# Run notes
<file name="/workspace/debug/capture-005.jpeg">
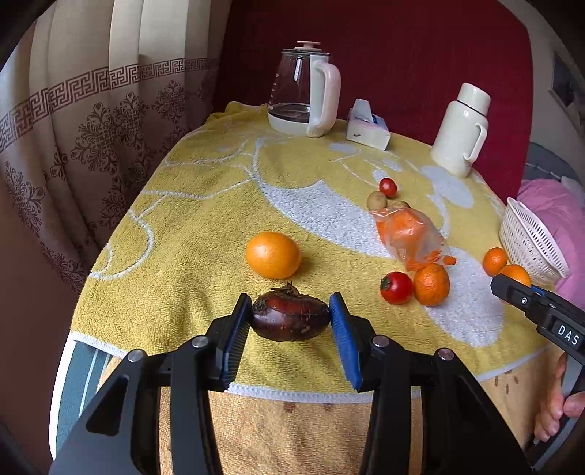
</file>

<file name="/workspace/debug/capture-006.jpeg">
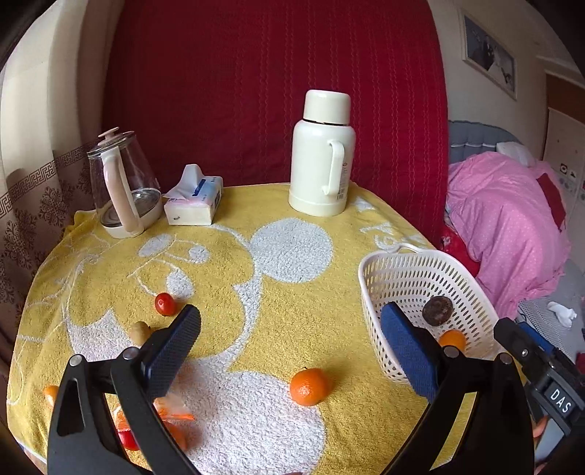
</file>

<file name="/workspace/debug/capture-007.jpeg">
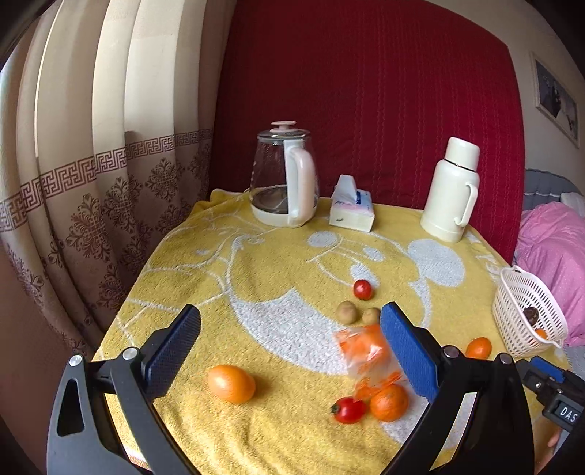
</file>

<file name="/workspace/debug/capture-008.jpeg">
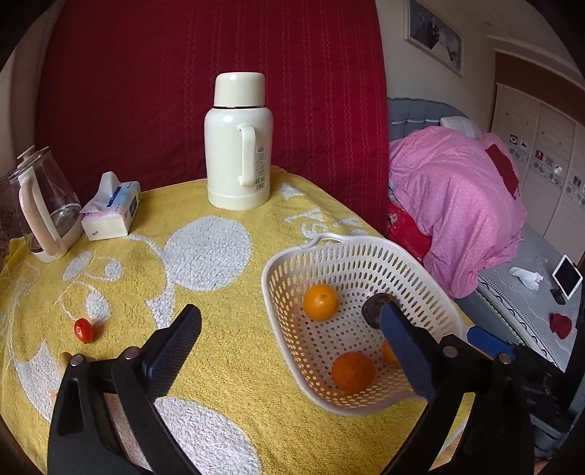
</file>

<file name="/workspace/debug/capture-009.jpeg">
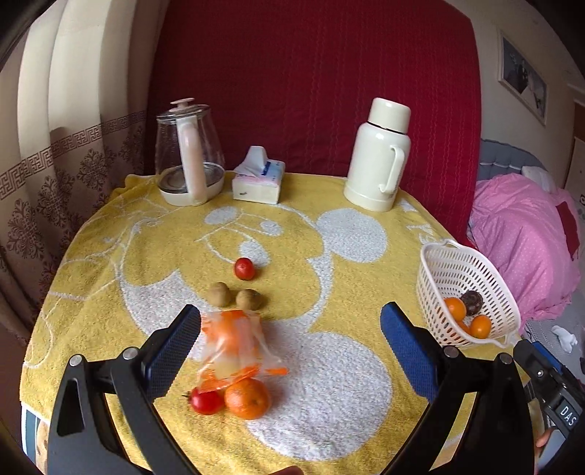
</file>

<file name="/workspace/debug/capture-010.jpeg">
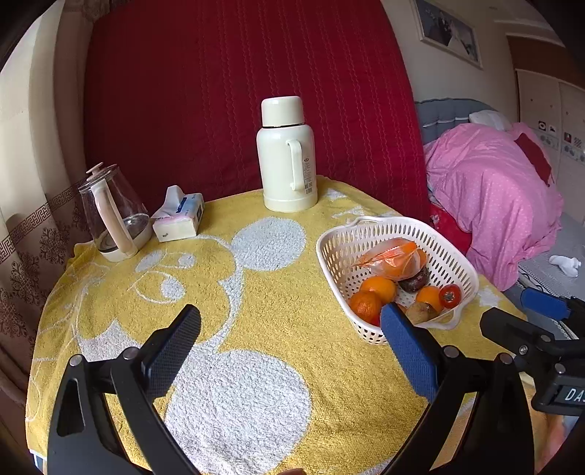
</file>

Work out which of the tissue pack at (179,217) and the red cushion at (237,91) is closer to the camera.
the tissue pack
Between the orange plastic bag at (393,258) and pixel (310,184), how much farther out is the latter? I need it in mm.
253 millimeters
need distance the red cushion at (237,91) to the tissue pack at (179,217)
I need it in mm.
719 millimeters
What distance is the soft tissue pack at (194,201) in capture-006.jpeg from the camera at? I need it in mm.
379 millimeters
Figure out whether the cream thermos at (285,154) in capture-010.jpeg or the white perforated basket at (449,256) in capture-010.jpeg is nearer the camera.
the white perforated basket
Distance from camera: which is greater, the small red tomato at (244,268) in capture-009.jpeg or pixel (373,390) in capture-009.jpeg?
the small red tomato at (244,268) in capture-009.jpeg
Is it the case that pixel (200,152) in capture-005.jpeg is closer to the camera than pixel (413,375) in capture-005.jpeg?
nope
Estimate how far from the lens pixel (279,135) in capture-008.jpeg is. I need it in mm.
861 millimeters
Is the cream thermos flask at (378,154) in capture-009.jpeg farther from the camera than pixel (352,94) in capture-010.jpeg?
nope
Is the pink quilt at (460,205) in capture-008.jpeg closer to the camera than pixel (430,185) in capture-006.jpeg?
yep
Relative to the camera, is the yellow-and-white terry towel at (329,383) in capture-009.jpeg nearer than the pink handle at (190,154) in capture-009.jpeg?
yep
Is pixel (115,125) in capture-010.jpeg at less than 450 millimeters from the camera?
nope
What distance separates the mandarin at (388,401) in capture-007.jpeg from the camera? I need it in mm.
147 millimeters
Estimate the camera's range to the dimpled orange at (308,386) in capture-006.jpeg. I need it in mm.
161 millimeters
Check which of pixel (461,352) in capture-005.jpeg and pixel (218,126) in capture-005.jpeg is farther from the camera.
pixel (218,126) in capture-005.jpeg
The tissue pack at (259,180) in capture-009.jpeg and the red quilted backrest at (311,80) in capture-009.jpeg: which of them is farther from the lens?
the red quilted backrest
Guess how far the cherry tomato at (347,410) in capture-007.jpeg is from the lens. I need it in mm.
150 millimeters
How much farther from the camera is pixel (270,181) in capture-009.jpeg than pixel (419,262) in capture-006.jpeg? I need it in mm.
165 millimeters
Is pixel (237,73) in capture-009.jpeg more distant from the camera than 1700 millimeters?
nope
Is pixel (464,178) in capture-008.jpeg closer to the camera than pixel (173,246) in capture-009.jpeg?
nope
